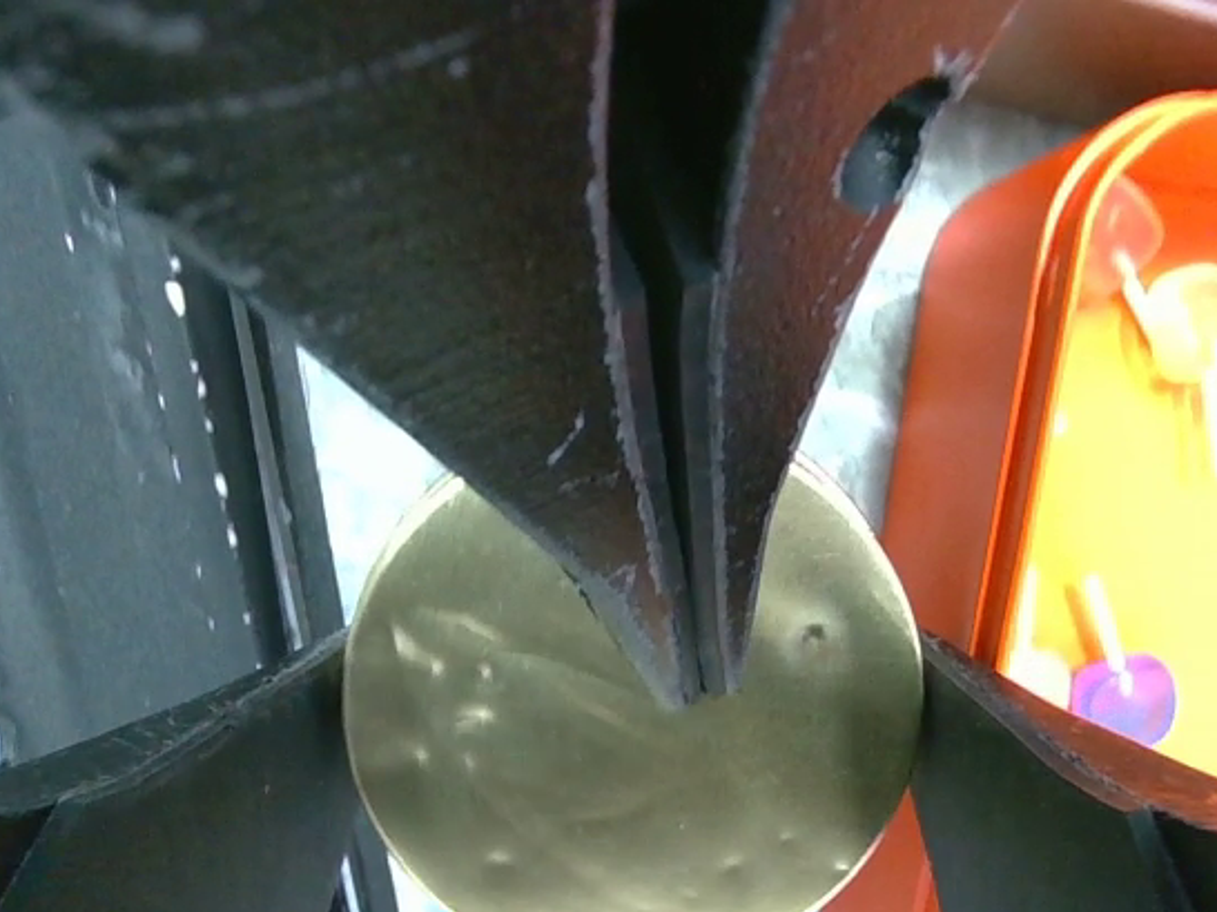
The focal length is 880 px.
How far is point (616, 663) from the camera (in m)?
0.118
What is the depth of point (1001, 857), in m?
0.099
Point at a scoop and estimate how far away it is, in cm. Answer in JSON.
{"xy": [1126, 692], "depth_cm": 19.2}
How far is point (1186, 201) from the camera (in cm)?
17.4
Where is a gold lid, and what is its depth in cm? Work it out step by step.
Pixel: (596, 826)
Edge pixels: (345, 732), (920, 706)
Apparent size = √((920 − 345)² + (732 − 706)²) = 576 px
Physical size ≈ 8.0 cm
Distance = focal length × physical size ÷ apparent size = 880 × 8.0 ÷ 576 = 12.2 cm
